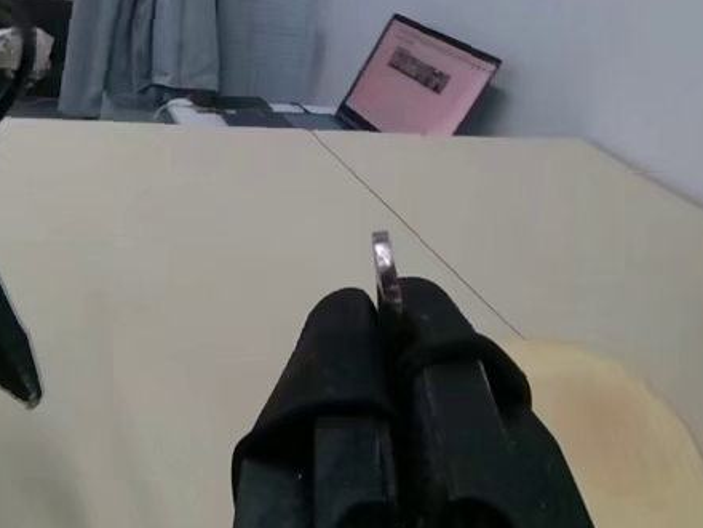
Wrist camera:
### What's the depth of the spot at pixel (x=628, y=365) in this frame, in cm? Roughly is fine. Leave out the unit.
40

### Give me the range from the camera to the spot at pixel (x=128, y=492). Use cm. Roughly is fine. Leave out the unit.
24

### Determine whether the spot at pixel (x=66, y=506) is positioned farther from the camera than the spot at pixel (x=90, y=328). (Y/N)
N

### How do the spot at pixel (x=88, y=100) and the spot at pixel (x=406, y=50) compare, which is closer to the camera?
spot at pixel (x=406, y=50)

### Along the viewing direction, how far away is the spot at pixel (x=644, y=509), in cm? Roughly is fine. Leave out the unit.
28

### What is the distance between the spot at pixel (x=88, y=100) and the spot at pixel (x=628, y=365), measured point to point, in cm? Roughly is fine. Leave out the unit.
128

